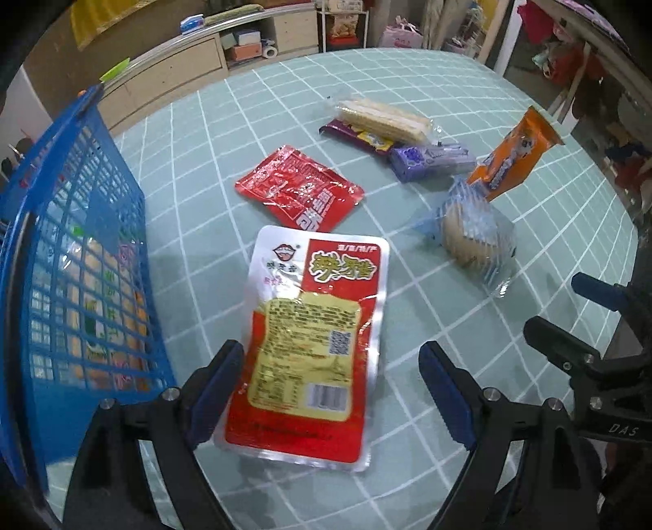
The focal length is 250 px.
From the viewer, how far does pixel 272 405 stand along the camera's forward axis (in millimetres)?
113

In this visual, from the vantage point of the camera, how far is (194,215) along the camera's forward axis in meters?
0.164

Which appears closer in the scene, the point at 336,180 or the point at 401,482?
the point at 401,482

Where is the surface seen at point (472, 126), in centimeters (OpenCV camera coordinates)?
(15.6, -16.0, 20.9)

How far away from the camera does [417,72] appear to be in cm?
26.2

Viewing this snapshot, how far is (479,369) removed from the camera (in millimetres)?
120

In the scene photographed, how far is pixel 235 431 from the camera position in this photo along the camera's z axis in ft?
0.348

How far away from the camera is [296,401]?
11.4cm

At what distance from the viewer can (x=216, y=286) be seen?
142 mm

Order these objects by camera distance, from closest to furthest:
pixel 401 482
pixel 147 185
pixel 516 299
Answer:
pixel 401 482, pixel 516 299, pixel 147 185

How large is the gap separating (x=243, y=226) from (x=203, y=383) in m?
0.110

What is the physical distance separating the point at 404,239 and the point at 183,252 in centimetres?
14.8

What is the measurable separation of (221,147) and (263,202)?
0.290ft

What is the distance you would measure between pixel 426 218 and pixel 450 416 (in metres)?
0.128

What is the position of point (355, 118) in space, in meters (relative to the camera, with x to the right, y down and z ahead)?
(0.022, -0.138, 0.192)

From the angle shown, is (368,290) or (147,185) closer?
(368,290)

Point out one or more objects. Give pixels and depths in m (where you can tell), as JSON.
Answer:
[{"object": "blue mesh basket", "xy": [82, 253]}, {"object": "teal checked tablecloth", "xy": [408, 73], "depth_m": 0.257}, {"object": "wafer pack", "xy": [383, 116], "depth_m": 0.185}, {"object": "orange bag", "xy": [514, 153]}, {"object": "purple bar", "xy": [432, 161], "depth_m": 0.167}, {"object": "small red packet", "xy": [300, 188], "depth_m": 0.167}]

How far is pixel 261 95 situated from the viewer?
230 millimetres
